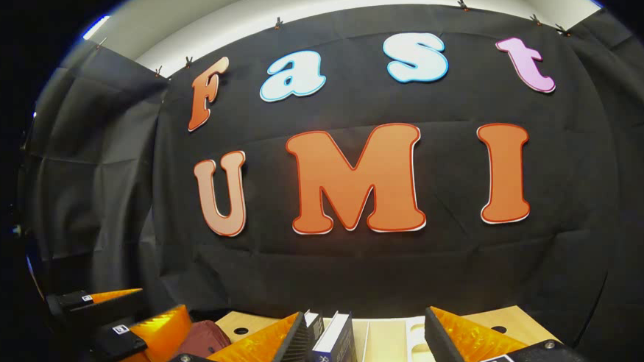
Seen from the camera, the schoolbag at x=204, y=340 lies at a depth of 44 cm.
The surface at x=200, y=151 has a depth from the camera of 80 cm.
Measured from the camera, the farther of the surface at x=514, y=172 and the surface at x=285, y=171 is the surface at x=285, y=171.
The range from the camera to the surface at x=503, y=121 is 47 cm.
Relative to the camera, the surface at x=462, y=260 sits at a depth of 51 cm.
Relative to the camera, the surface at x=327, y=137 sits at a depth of 61 cm.
